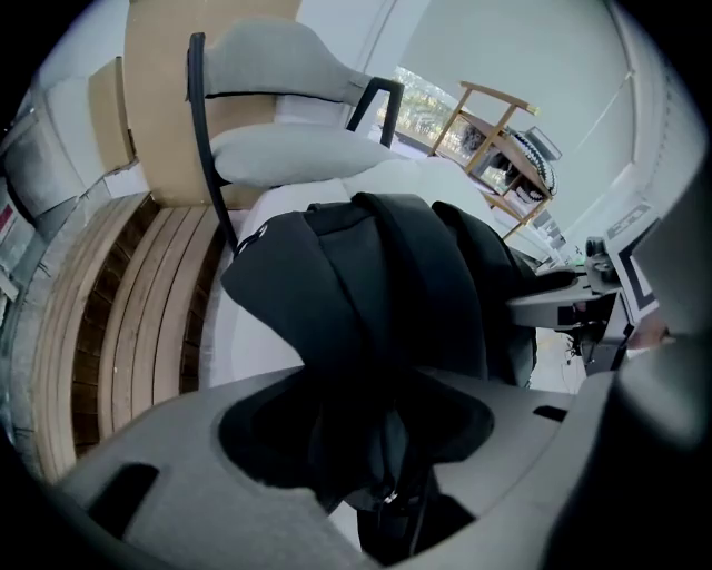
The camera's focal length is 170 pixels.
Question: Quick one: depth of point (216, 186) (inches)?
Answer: The range from the camera to point (216, 186) is 8.3in.

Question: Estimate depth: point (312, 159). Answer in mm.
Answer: From the lens, point (312, 159) is about 236mm away.

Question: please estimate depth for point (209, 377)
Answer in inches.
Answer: The distance between the lens and point (209, 377) is 14.9in.

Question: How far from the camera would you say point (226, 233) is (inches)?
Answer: The camera is separated from point (226, 233) by 11.2in.

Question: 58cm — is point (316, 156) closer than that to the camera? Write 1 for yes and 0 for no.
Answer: 1

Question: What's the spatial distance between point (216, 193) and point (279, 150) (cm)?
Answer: The segment joining point (216, 193) and point (279, 150) has a length of 13.2cm.

